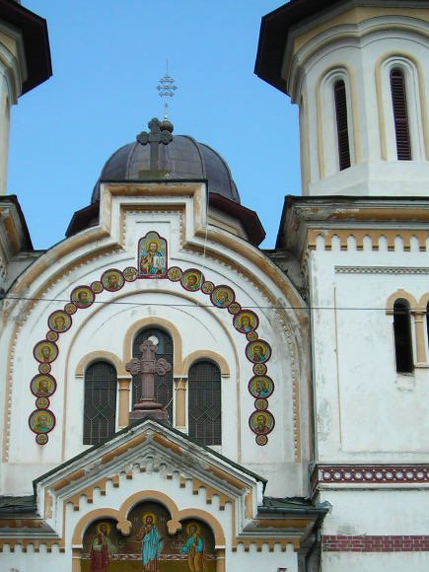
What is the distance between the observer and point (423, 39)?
76.7ft

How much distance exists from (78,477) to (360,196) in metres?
7.31

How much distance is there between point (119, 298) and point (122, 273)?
527 mm

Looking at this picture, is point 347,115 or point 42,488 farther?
point 347,115

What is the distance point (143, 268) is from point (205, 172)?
25.3 ft

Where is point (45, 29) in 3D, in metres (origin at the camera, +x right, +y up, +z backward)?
(-3.52, 5.35, -24.36)

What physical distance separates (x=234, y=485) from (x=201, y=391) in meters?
3.16

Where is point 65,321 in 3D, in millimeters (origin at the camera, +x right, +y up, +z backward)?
(-2817, -660, -21763)

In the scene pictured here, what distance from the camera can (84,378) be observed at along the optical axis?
2135cm

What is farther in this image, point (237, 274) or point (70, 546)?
point (237, 274)

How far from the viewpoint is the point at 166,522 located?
1854 cm

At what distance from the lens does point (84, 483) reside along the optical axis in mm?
18570

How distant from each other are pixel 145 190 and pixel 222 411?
4.59 m

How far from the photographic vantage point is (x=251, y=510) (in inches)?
725

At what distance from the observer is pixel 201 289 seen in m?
22.1

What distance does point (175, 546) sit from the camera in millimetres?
18443

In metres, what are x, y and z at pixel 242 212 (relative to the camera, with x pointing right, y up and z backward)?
(0.67, 1.79, -28.50)

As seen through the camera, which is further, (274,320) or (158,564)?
(274,320)

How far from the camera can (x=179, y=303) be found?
21.9m

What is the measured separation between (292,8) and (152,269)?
614cm

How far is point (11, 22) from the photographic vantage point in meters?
23.9
